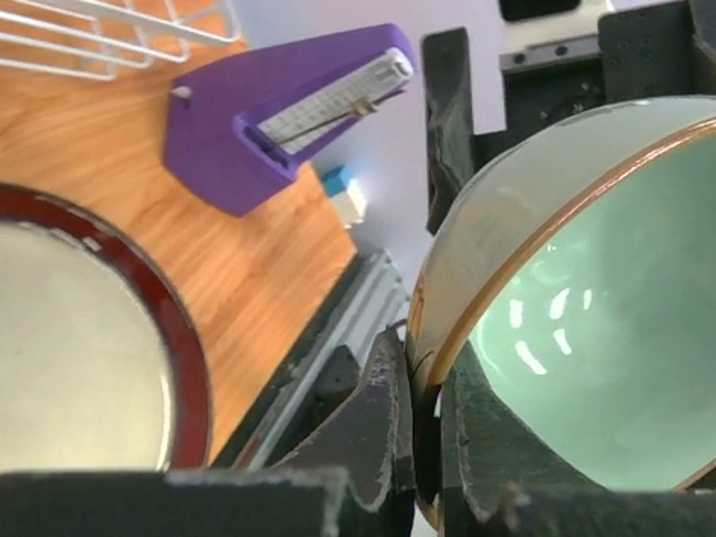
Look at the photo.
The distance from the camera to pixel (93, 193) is 45.8 cm.
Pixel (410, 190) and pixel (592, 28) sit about 51.6 cm from each other.
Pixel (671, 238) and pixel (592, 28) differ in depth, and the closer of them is pixel (671, 238).
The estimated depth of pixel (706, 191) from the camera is 15.1 cm.
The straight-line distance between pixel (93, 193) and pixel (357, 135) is 40.3 cm.
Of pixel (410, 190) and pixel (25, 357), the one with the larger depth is pixel (410, 190).
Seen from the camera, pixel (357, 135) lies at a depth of 80.3 cm.
